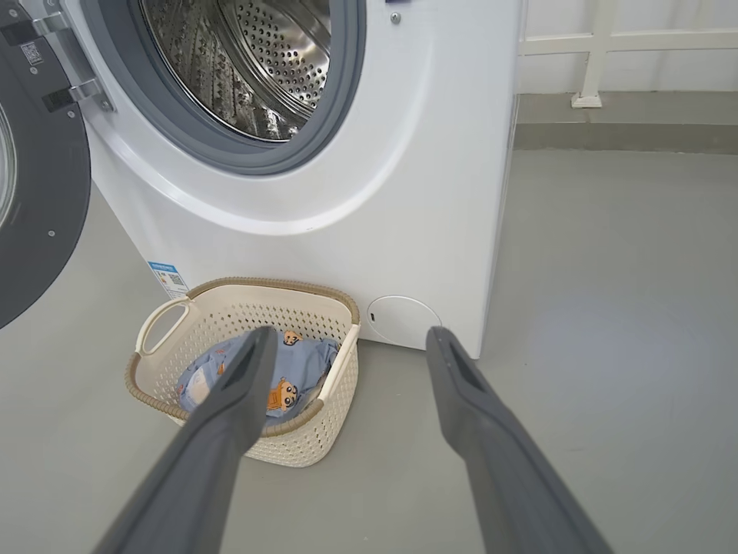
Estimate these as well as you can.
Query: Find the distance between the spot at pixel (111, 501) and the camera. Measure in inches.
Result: Around 18.0 in.
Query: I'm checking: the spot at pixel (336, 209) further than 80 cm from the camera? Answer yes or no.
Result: no
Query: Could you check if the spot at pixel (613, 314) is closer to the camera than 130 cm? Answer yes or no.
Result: yes
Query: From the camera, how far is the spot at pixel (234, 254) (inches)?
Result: It's about 21.6 in away.
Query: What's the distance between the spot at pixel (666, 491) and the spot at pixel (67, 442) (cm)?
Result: Best guess: 78.0 cm.
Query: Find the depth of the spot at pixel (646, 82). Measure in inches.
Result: That's 40.6 in.
